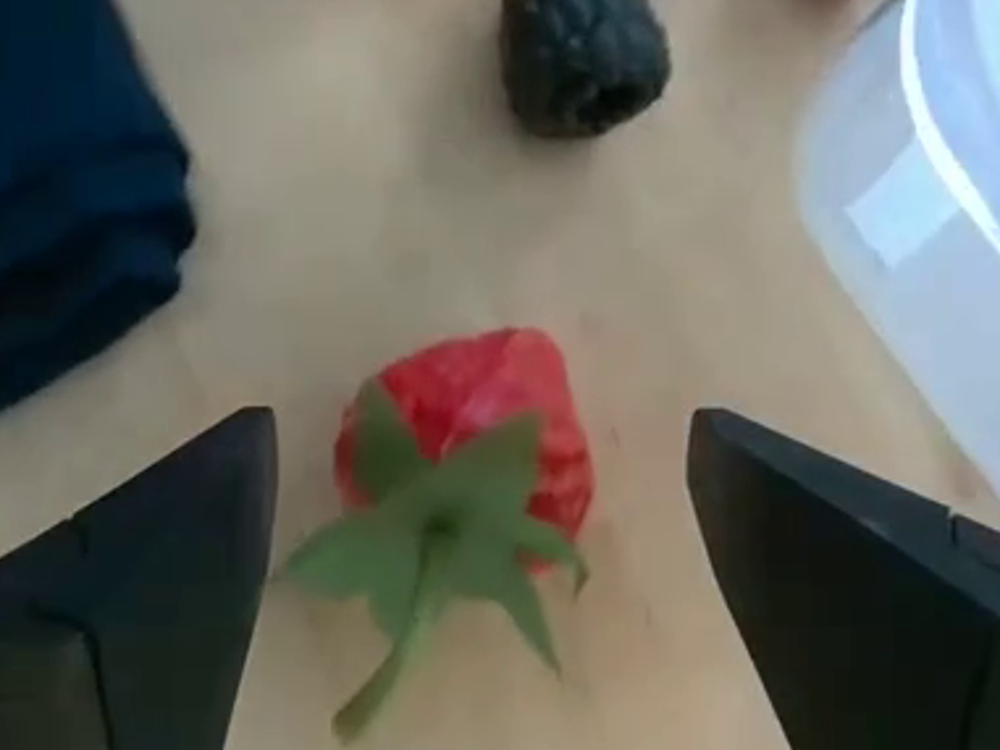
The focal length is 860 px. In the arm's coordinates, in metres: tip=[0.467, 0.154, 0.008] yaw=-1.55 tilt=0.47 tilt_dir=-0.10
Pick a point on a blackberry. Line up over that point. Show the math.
Blackberry: at (583, 43)
Where the gripper would land: (509, 446)
Error right in the image ≈ 0.010 m
Error up in the image ≈ 0.052 m
Image right, in the arm's axes = (cos(yaw), sin(yaw)) = (cos(-1.55), sin(-1.55)) = (0.021, -1.000)
Image up, in the arm's axes = (-sin(yaw), cos(yaw)) = (1.000, 0.021)
Move = error right × image right + error up × image up = 0.010 × (0.021, -1.000) + 0.052 × (1.000, 0.021) = (0.052, -0.009) m
New position = tip + move = (0.467, 0.154) + (0.052, -0.009) = (0.519, 0.145) m
Length of the move = √(0.052² + (-0.009)²) = 0.053 m
Already lined up (within 0.02 m)? 0.053 ≥ 0.02, so no
